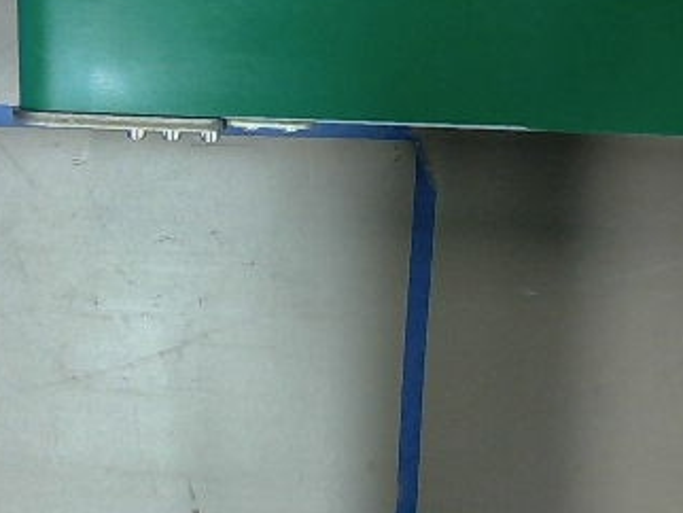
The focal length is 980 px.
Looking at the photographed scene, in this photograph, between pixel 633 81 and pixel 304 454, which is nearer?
pixel 633 81

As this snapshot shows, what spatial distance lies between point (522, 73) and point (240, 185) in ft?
0.471

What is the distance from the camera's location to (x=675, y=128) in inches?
14.70

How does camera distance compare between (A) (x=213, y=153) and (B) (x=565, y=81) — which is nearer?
(B) (x=565, y=81)

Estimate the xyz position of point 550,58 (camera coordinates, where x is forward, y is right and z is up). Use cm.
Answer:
(36.8, 7.8, 7.5)

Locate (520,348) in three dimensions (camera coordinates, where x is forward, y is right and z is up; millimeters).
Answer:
(469, 84, -43)

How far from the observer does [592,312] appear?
466 mm

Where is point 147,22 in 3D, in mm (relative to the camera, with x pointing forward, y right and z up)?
(362, -72, 88)

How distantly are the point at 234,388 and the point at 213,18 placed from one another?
187 millimetres

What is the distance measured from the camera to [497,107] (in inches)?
14.62

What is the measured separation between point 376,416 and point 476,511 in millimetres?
70

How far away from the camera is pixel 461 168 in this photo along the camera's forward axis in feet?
1.470

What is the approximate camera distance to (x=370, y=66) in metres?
0.368

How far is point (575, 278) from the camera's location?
46.1 centimetres

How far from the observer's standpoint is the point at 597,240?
1.500ft

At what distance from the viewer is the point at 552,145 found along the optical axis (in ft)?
1.464

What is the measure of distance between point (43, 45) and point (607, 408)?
305 millimetres

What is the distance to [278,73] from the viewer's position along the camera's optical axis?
0.367 meters

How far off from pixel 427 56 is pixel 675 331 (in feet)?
0.639

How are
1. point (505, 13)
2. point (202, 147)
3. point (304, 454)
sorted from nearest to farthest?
point (505, 13), point (202, 147), point (304, 454)

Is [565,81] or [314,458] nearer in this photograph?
[565,81]

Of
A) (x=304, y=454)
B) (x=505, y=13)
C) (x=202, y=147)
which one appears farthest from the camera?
(x=304, y=454)

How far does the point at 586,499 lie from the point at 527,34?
0.240 m
